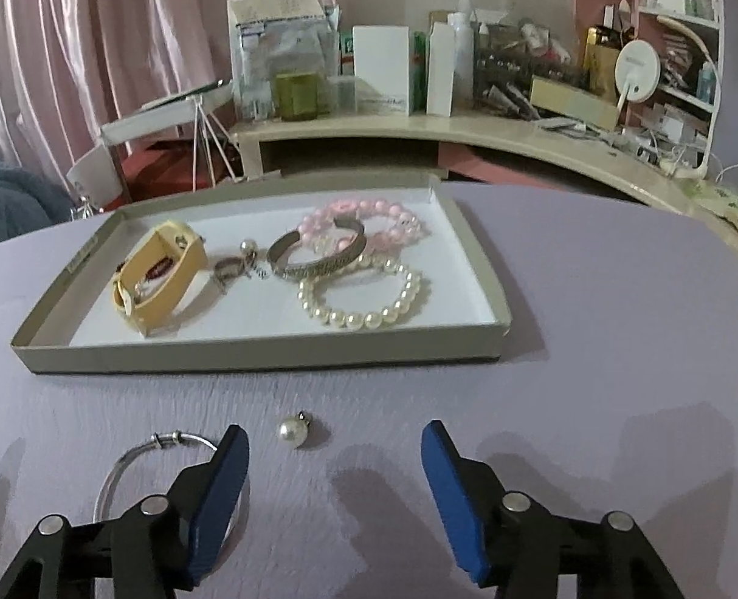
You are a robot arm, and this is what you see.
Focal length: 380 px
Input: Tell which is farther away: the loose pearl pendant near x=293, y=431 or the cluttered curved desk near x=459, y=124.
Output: The cluttered curved desk, by depth.
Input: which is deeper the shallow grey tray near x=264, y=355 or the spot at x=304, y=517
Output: The farther one is the shallow grey tray near x=264, y=355.
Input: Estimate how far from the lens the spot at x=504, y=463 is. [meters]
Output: That's 0.140 m.
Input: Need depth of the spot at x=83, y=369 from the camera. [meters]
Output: 0.170 m or so.
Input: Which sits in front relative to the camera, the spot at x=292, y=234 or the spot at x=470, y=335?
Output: Pretty sure it's the spot at x=470, y=335.
